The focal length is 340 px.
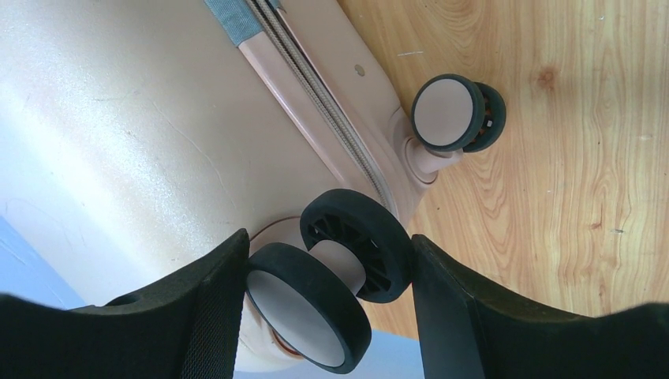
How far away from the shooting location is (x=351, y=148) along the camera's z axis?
234mm

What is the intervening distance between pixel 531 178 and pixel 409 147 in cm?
10.9

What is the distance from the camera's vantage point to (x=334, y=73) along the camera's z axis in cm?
23.9

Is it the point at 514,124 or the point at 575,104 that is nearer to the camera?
the point at 575,104

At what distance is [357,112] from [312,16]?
0.077 m

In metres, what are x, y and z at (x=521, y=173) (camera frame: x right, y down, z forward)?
(0.153, -0.017, 0.288)

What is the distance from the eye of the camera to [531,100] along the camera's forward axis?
255 millimetres

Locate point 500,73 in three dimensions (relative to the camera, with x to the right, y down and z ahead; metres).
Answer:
(0.121, -0.090, 0.256)

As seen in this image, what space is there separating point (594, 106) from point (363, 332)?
23.4 centimetres

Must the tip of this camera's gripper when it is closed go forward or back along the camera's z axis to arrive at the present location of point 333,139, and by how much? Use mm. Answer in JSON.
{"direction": "forward", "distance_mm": 79}

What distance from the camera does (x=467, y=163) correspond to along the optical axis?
309 millimetres

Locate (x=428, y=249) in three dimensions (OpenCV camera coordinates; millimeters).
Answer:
(31, 20, 119)

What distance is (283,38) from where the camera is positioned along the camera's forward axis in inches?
8.24

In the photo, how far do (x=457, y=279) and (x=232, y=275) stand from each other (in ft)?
0.205

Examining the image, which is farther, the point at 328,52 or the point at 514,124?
the point at 514,124

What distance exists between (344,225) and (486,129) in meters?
0.165

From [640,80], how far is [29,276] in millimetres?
682

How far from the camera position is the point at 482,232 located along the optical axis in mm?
340

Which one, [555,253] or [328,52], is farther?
[555,253]

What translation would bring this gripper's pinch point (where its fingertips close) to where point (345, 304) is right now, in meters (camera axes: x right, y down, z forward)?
(0.003, 0.020, -0.032)

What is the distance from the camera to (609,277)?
0.295 meters

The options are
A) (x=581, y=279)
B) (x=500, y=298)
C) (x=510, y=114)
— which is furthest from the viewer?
(x=581, y=279)

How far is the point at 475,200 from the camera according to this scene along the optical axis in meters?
0.325

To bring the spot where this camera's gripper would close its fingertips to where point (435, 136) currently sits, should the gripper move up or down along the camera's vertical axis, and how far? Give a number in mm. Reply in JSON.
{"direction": "up", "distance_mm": 59}

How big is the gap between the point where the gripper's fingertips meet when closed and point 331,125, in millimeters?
101

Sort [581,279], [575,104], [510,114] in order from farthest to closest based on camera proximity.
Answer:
1. [581,279]
2. [510,114]
3. [575,104]

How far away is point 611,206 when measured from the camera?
0.868 feet
